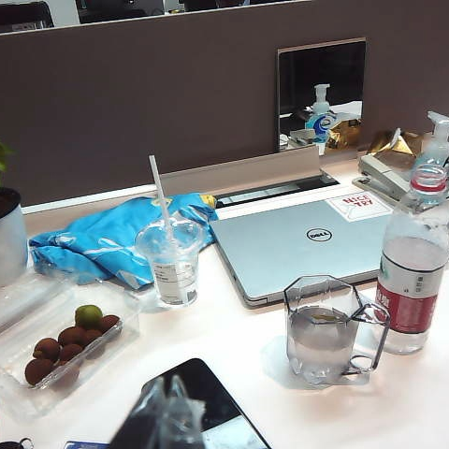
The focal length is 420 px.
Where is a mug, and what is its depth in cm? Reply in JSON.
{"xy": [326, 312], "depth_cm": 49.1}
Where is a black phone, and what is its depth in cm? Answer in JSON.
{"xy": [227, 427], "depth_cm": 43.2}
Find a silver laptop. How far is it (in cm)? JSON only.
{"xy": [331, 236], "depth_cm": 69.6}
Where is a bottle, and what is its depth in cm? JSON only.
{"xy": [416, 245], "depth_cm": 43.4}
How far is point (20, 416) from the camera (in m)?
0.47
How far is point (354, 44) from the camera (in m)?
0.89
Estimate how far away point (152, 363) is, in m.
0.53
